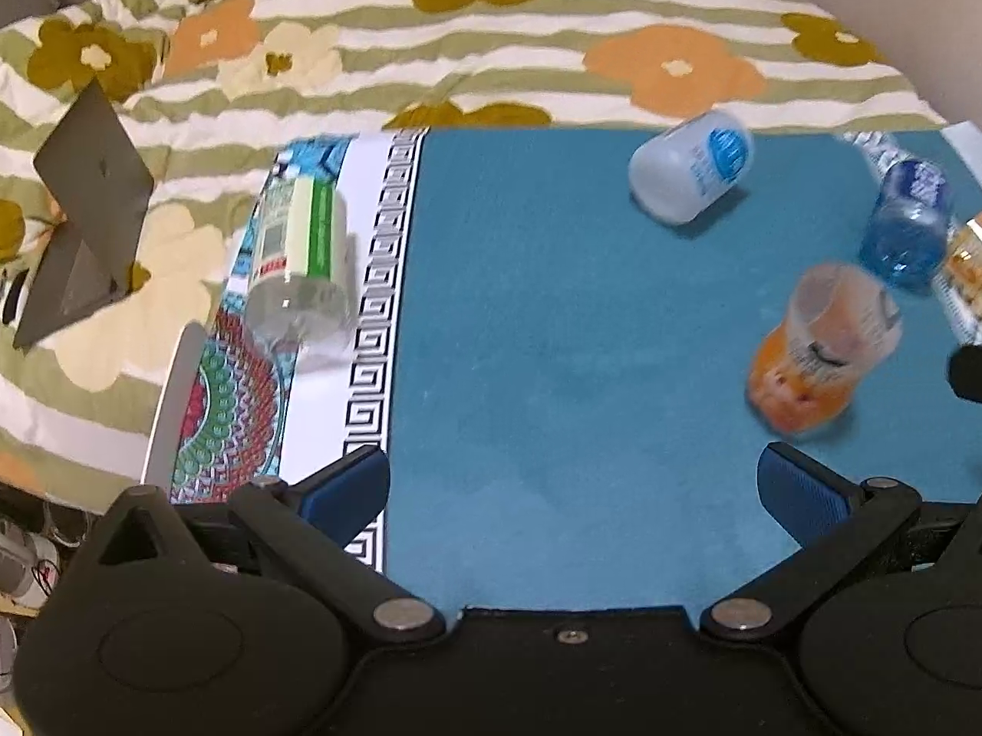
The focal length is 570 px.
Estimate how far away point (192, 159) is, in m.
0.71
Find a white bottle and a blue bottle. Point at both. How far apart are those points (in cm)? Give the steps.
White bottle: pixel (684, 169), depth: about 35.4 cm
Blue bottle: pixel (906, 234), depth: about 35.3 cm
Gap in the image plane: about 16.8 cm
Depth gap = 35.4 - 35.3 = 0.1 cm
Distance = sqrt(gap in the image plane^2 + depth gap^2) = sqrt(16.8^2 + 0.1^2) = 16.8 cm
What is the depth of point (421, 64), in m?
0.85
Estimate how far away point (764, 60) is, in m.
0.90
